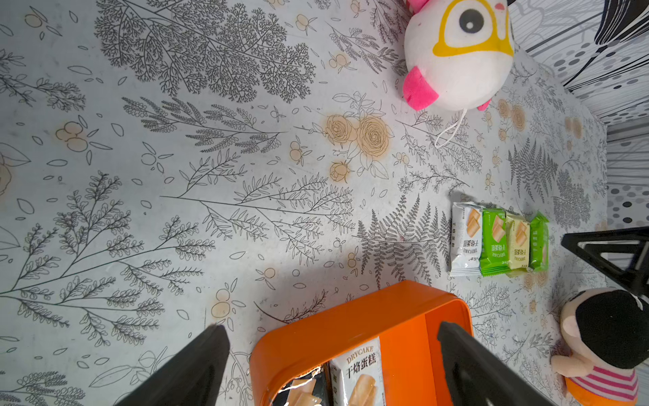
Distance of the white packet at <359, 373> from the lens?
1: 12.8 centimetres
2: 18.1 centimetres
2

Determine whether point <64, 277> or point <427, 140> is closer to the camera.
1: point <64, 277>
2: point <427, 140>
1

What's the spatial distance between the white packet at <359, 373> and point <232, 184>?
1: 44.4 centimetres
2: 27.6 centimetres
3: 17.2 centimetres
3

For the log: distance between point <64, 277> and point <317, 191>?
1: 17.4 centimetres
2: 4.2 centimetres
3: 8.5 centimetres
1

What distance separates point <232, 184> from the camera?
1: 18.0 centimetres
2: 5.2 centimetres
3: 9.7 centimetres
1

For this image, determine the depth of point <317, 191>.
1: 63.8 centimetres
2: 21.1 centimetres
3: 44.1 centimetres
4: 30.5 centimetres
2

